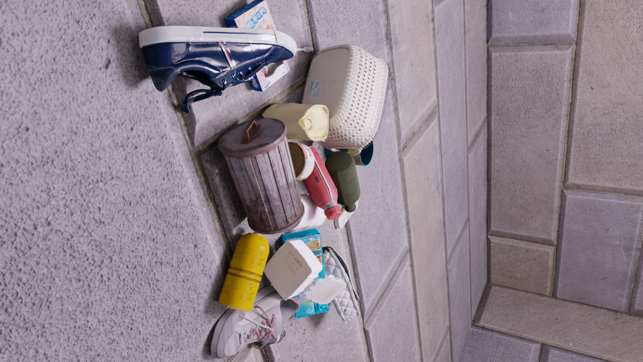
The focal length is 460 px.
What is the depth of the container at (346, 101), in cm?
109.4
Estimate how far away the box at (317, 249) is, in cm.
112.2
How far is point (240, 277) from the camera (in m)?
0.902
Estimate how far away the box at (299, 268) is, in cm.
103.4
